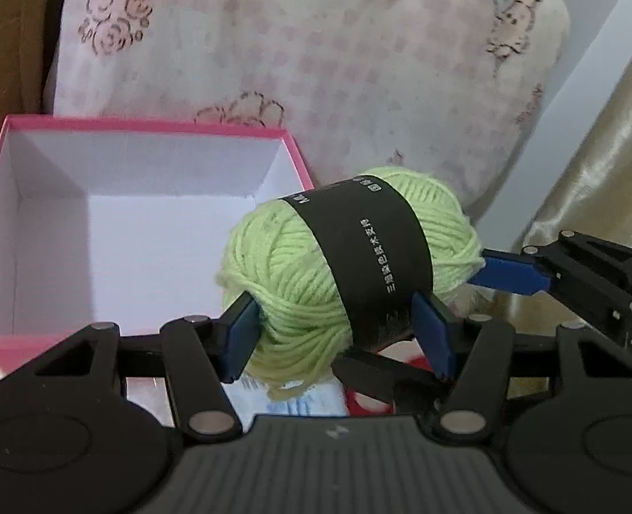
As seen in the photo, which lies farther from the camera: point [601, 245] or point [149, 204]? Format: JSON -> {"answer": "point [149, 204]"}
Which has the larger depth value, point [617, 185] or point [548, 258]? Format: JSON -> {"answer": "point [617, 185]"}
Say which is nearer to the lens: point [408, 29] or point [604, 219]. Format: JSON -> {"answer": "point [408, 29]"}
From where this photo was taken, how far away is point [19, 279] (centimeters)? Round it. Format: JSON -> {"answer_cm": 33}
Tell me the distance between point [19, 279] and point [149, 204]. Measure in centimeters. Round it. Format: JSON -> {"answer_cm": 16}
